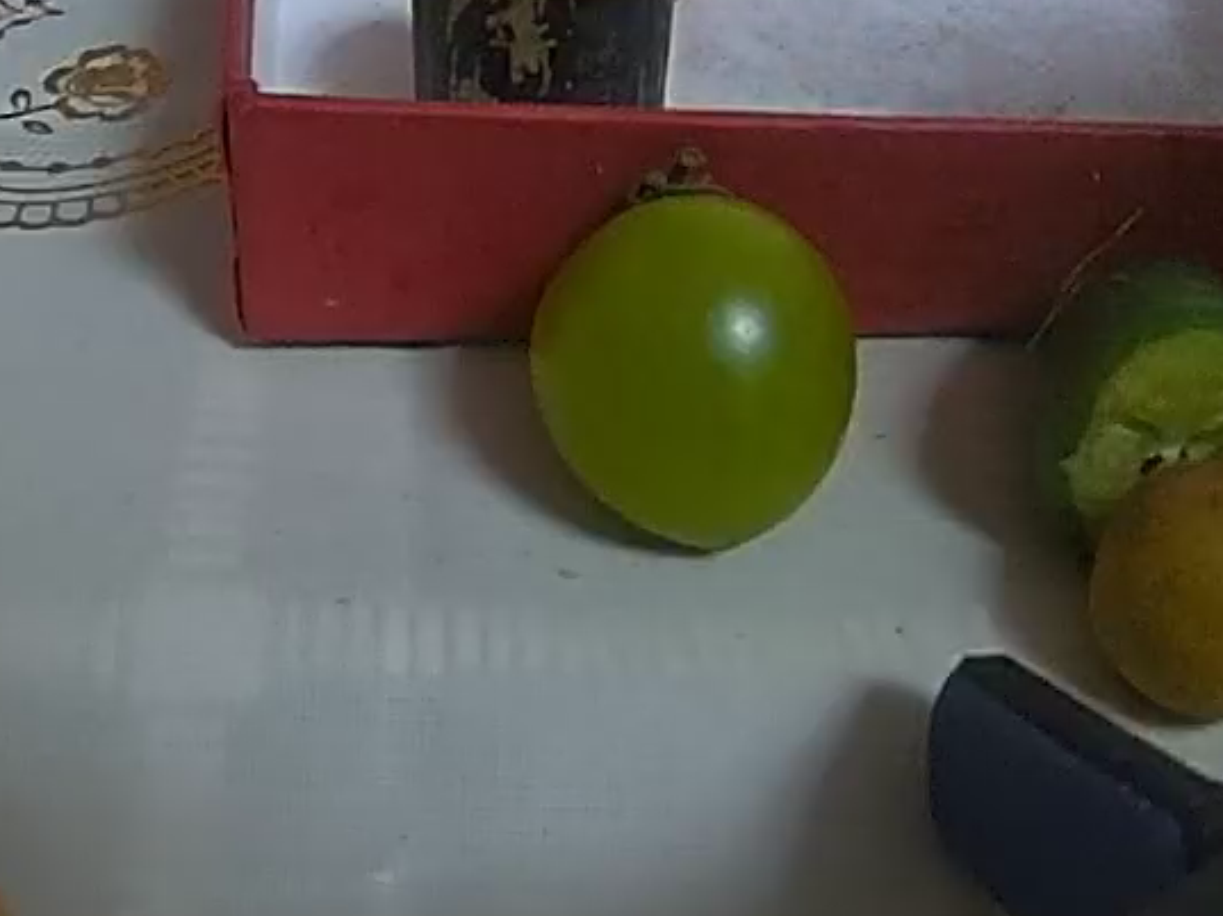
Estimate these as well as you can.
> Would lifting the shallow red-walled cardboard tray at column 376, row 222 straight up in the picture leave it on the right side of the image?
no
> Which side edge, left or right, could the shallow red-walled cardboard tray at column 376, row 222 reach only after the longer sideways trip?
right
